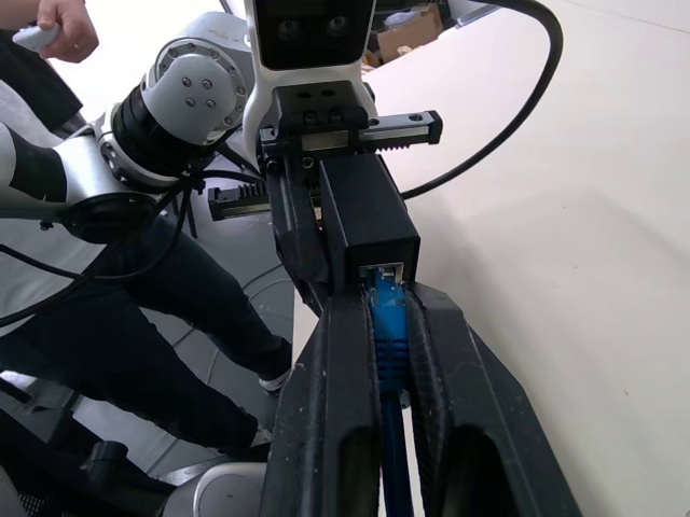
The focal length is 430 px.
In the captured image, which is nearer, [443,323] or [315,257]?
[443,323]

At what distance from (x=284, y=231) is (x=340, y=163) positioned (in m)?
0.028

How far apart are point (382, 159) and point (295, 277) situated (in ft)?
0.144

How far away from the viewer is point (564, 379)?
0.648ft

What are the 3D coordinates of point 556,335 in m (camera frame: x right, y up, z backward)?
(0.111, -0.040, -0.216)

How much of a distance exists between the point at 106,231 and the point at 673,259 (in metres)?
0.353

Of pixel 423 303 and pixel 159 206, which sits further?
pixel 159 206

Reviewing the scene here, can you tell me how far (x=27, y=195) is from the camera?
0.852 ft

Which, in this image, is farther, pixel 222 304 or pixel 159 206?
pixel 222 304

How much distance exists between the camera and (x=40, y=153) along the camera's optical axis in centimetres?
26.8

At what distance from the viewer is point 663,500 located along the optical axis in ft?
0.498

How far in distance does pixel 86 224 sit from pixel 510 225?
0.290 m

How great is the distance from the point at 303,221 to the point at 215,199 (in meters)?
0.059

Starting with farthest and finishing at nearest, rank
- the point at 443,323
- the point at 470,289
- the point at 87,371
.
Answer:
the point at 87,371 > the point at 470,289 > the point at 443,323

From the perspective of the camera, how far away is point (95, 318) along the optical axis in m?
0.621

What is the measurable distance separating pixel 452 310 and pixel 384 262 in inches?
1.20

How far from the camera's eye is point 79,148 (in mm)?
282

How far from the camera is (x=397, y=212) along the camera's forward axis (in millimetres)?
109

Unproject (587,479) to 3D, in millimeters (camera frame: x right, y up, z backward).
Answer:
(98, -88, -166)

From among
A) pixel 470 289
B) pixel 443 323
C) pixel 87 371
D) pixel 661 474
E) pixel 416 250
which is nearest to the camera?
pixel 443 323

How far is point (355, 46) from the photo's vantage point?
0.505 feet

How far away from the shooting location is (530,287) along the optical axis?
24.3cm

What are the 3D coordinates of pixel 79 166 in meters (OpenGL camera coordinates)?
(-0.173, 0.061, -0.279)
